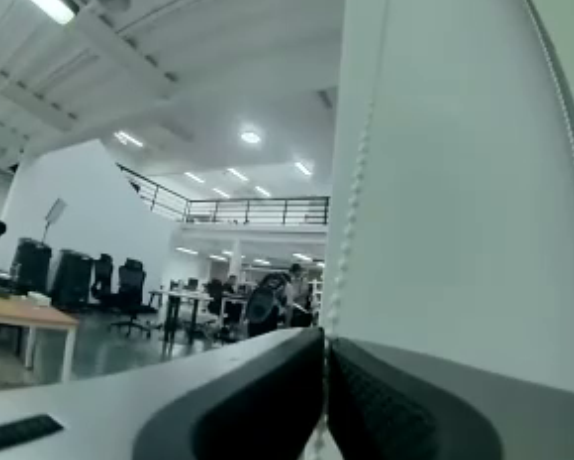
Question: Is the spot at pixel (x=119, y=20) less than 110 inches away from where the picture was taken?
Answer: Yes

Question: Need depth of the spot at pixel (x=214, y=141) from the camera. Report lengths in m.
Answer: 4.055 metres

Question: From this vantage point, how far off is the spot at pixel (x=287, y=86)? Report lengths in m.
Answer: 1.768 metres

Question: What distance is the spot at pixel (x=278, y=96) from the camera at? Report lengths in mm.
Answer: 1835 millimetres

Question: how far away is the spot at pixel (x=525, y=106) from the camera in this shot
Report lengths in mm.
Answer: 199 millimetres

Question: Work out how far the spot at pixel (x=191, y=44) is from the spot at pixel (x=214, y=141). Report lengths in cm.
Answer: 229.7 centimetres

